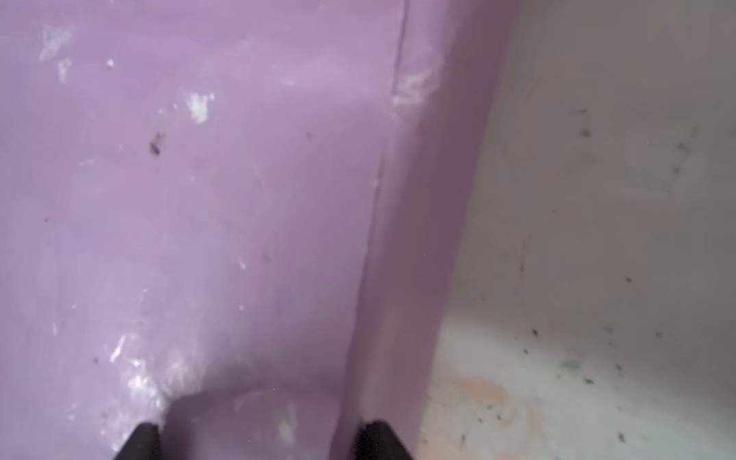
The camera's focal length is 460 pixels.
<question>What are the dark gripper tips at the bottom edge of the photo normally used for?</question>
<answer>They are used for grasping and holding objects.</answer>
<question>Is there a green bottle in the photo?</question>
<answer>No, there isn't.</answer>
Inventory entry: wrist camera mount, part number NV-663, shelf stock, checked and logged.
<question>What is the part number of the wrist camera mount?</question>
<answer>NV-663</answer>
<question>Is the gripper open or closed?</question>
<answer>Open.</answer>
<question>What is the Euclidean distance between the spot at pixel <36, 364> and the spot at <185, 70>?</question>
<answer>3.0 inches.</answer>
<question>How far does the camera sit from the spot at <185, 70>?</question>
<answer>3.2 inches.</answer>
